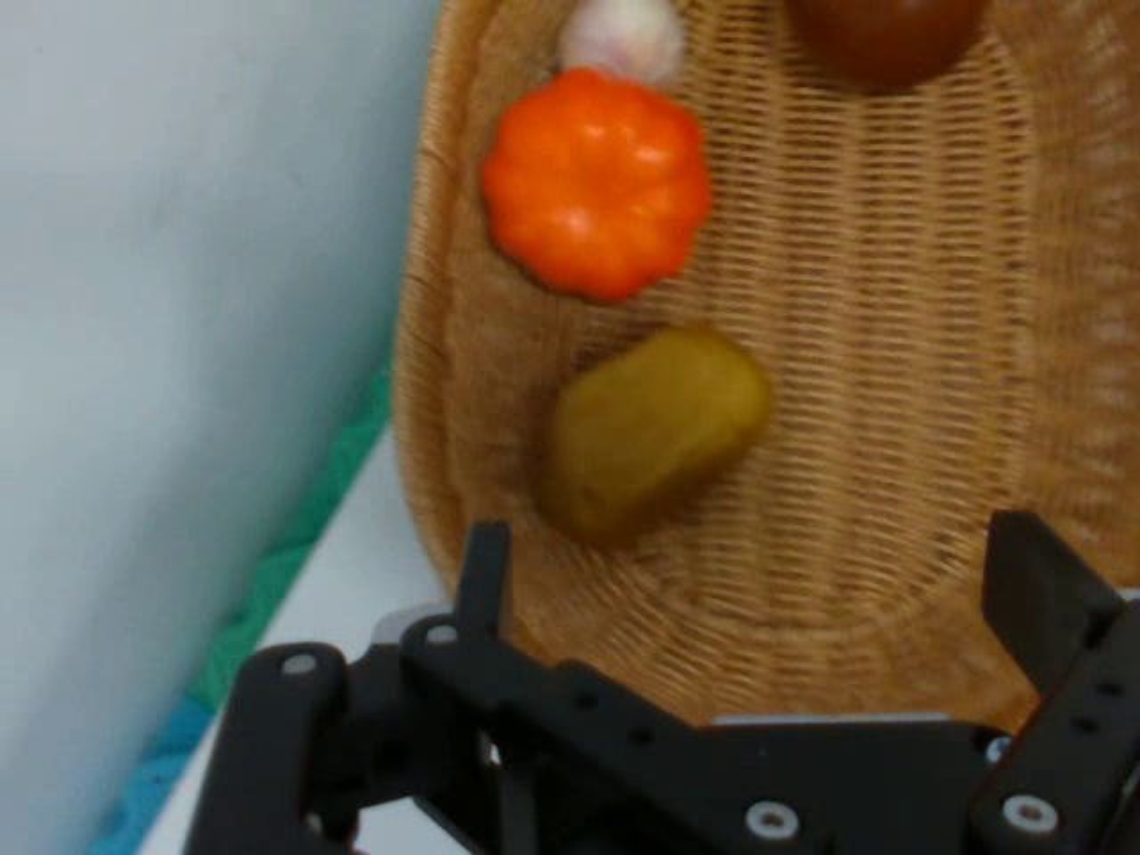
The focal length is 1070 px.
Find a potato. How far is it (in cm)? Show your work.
Position in the image: (649, 433)
Endpoints: (541, 509), (748, 354)
Span in the image = √((748 − 541)² + (509 − 354)²) = 259 px
Physical span ≈ 9.2 cm
Distance = focal length × physical span / span in the image = 1070 × 9.2 / 259 = 38.0 cm
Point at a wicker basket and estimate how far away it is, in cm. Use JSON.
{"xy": [891, 357], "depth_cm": 40.8}
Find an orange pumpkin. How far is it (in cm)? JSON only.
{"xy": [599, 180], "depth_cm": 38.0}
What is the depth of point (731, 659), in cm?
39.4
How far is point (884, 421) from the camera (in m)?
0.40
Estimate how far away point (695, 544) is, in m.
0.41
